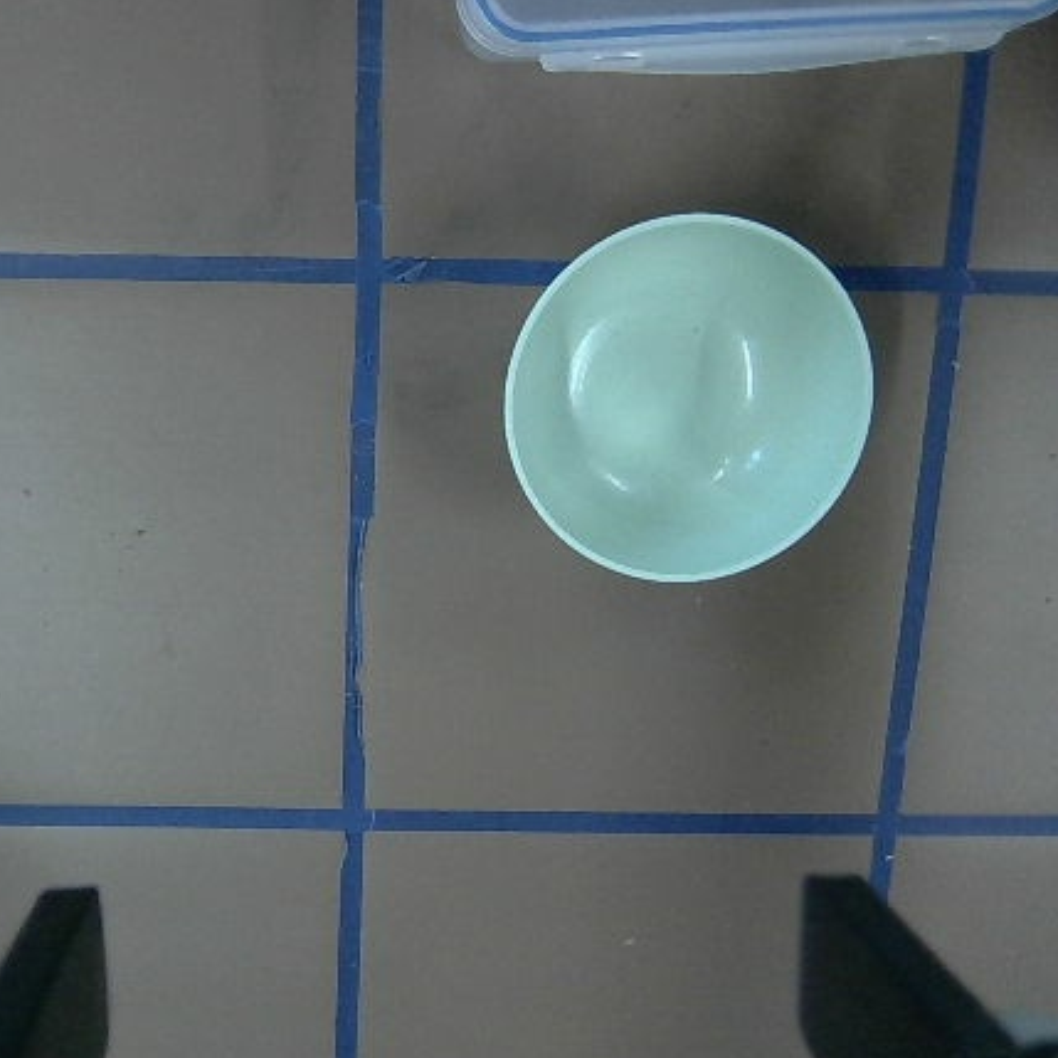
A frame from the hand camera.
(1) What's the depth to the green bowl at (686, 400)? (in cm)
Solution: 47.0 cm
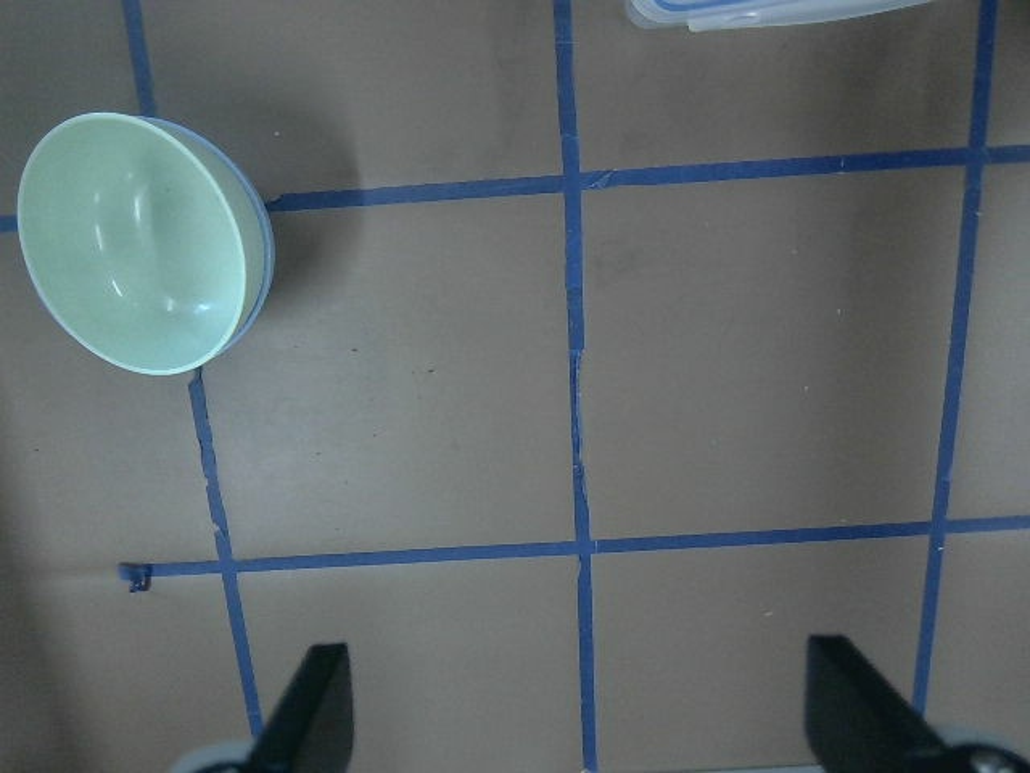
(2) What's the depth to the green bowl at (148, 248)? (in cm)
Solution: 44.6 cm
